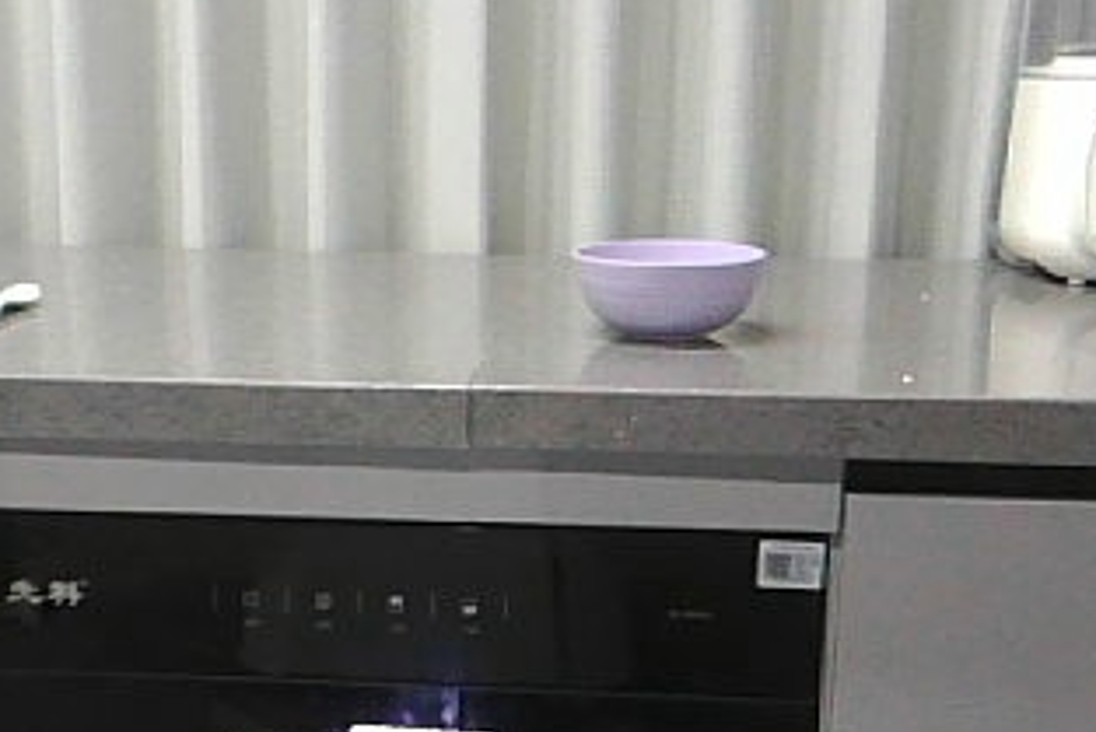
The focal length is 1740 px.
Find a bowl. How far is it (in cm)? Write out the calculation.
Pixel: (660, 288)
Edge pixels: (583, 288), (754, 288)
Size in pixels = 754 - 583 = 171 px
True size ~ 11.7 cm
Distance from the camera = focal length * true size / size in pixels = 1740 * 11.7 / 171 = 119.1 cm
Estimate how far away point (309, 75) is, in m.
1.623
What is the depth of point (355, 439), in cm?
104.6
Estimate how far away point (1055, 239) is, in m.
1.421
